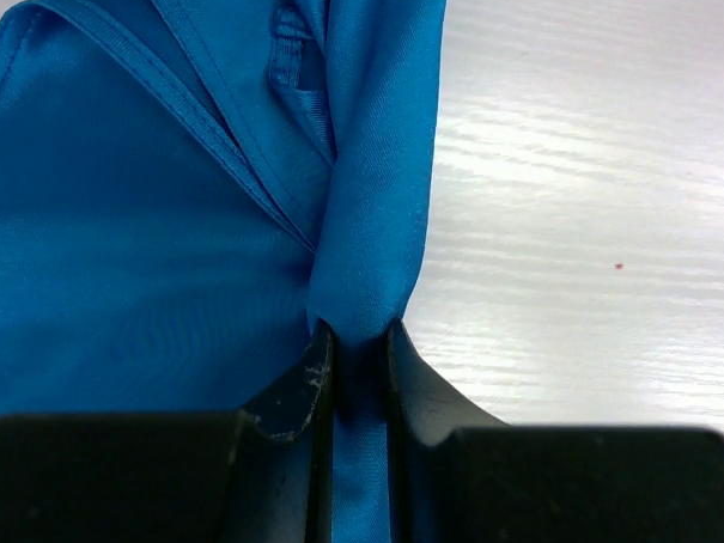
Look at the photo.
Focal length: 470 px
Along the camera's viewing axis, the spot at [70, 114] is 140 mm out.
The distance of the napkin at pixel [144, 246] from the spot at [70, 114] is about 45 mm.
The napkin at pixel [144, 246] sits 147 mm from the camera.
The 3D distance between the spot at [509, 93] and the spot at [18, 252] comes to 162 mm.
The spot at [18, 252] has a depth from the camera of 144 mm.
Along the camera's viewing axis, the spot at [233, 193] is 147 mm out.
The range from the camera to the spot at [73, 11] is 132 mm.
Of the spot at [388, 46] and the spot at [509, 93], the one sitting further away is the spot at [509, 93].
